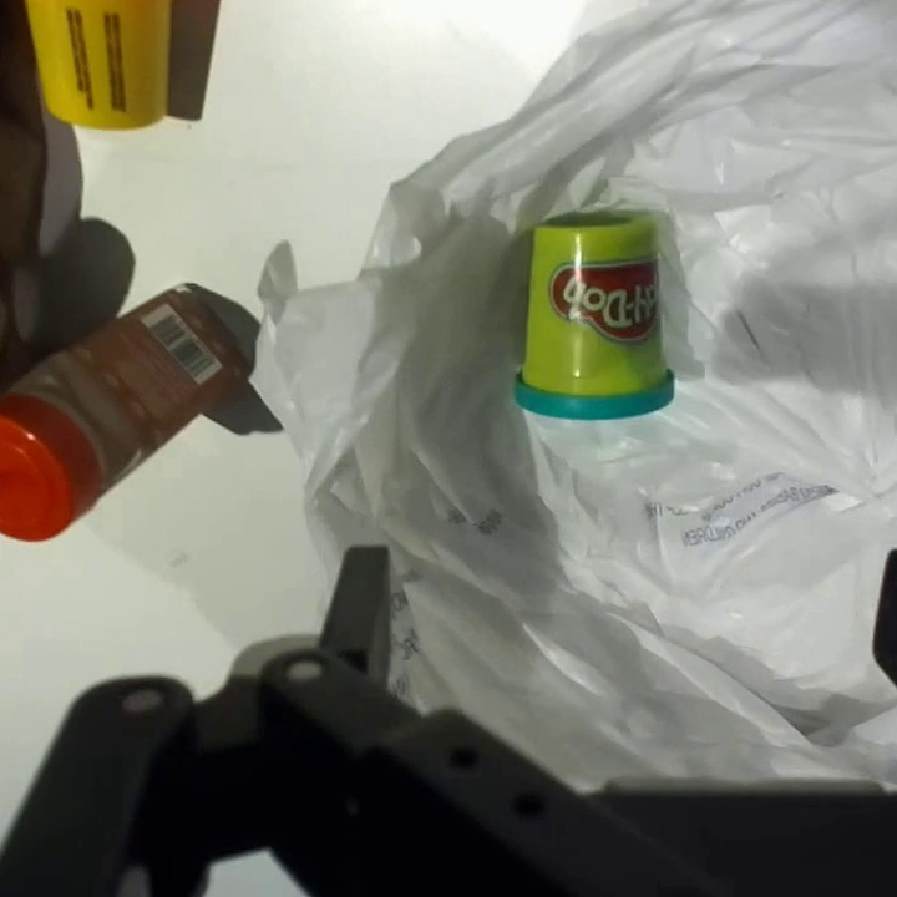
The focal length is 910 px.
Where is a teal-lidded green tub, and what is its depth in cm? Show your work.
Position in the image: (592, 312)
Endpoints: (594, 212), (594, 417)
Apparent span = 417 - 212 = 205 px
True span: about 6.0 cm
Distance from the camera = focal length * true span / apparent span = 910 * 6.0 / 205 = 26.6 cm
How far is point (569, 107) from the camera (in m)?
0.214
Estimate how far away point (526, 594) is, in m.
0.341
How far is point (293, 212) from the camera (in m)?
0.321
